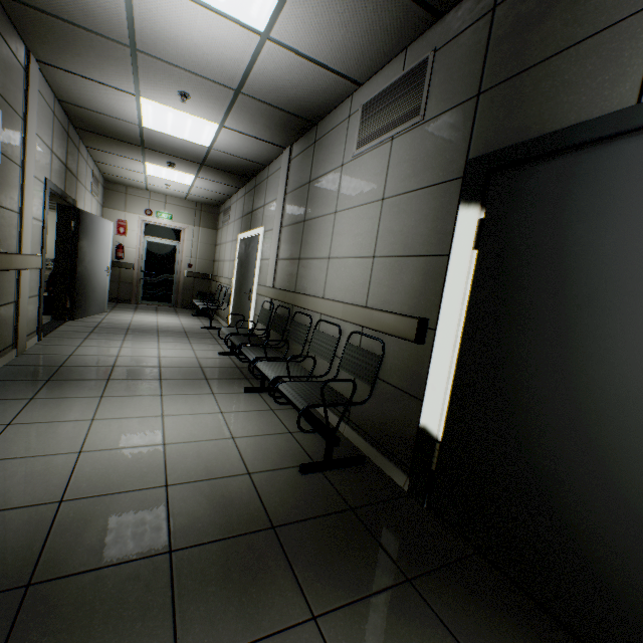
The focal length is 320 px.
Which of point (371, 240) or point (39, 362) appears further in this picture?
point (39, 362)

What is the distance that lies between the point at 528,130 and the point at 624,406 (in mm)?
1400

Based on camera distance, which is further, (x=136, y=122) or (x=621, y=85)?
(x=136, y=122)

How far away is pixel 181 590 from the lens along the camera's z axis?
4.31 feet

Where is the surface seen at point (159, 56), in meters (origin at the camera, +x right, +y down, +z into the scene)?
(-1.59, -2.59, 3.15)

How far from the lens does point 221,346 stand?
18.9 ft

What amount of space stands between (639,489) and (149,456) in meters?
2.56

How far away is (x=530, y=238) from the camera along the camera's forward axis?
5.24 ft

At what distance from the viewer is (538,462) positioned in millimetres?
1492

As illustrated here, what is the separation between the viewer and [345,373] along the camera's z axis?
3.04 m

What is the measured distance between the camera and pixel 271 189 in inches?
216

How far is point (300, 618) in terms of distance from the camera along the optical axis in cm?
127

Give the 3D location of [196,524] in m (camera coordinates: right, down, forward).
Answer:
(-0.65, 1.05, 1.66)

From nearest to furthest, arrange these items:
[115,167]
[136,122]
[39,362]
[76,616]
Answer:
[76,616] → [39,362] → [136,122] → [115,167]

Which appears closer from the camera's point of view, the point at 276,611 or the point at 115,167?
the point at 276,611

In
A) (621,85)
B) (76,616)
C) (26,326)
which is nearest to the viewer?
(76,616)

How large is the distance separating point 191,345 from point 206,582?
4555mm

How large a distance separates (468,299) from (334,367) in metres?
1.64

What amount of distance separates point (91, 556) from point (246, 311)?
4.92m

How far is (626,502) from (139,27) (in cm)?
452

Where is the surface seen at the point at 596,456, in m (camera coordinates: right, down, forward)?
(1.12, 0.55, 1.30)

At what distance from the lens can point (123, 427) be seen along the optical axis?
2510 mm

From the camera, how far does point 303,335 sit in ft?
12.2
